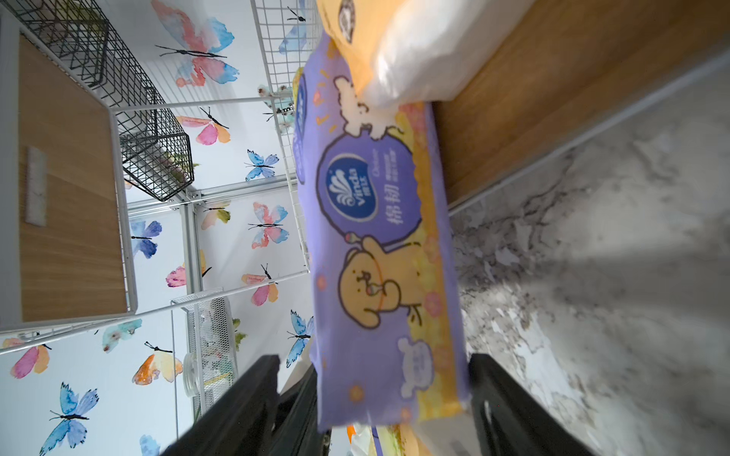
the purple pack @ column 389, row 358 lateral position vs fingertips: 0.7 cm right.
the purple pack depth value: 8.2 cm.
